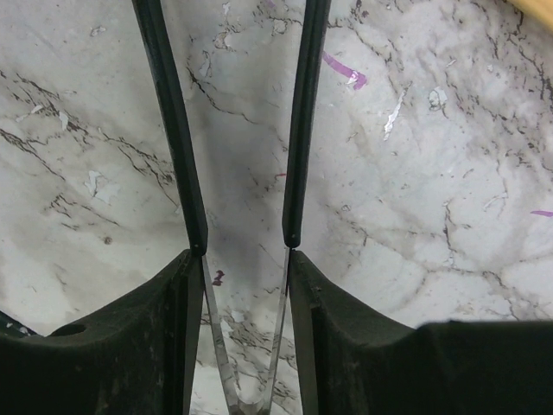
how far away is pixel <154, 208> from the camera in this shot
Answer in a sentence.
In this image, the depth of pixel <154, 208> is roughly 15.8 cm.
how far away is pixel <395, 211> from the camera in this shot
Answer in a sentence.
In this image, the depth of pixel <395, 211> is roughly 17.1 cm.
how far away is pixel <485, 31> from the camera in this shot
Answer in a sentence.
In this image, the depth of pixel <485, 31> is roughly 13.9 cm.
how far away is pixel <22, 105> from the camera in this shot
Answer in a sentence.
In this image, the depth of pixel <22, 105> is roughly 13.3 cm.
how far away is pixel <340, 384> from the camera in this shot
Answer in a sentence.
In this image, the depth of pixel <340, 384> is roughly 5.2 cm.
how far away is pixel <518, 154> from the camera in this shot
Answer in a sentence.
In this image, the depth of pixel <518, 154> is roughly 16.4 cm.
What distance is pixel <284, 375> from the camera at? Answer in a sentence.
As far as I can tell, pixel <284, 375> is 21.5 cm from the camera.
Pixel <485, 31> to pixel <518, 154>, how far? Answer in a sentence.
In the real scene, pixel <485, 31> and pixel <518, 154> are separated by 5.5 cm, point to point.
